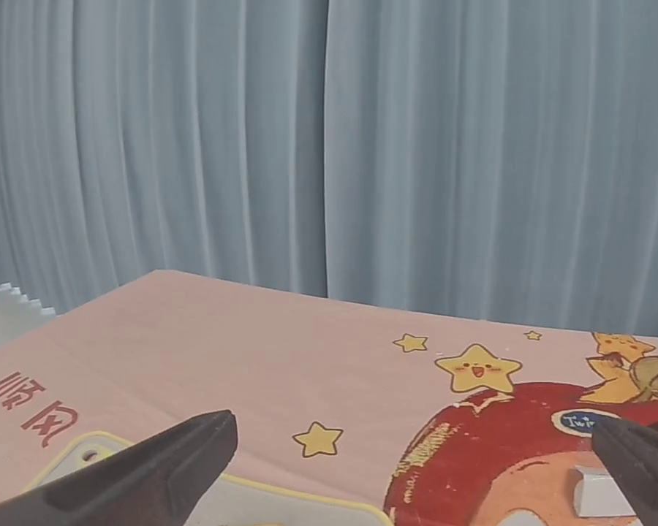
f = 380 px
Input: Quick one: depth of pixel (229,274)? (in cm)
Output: Roughly 127.6 cm.
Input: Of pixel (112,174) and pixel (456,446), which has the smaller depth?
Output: Pixel (456,446).
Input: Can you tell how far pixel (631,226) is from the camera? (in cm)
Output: Roughly 67.8 cm.
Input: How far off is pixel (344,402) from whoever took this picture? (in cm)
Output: Roughly 32.4 cm.
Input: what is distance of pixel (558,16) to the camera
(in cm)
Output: Roughly 61.4 cm.
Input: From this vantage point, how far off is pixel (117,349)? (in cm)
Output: Roughly 41.5 cm.
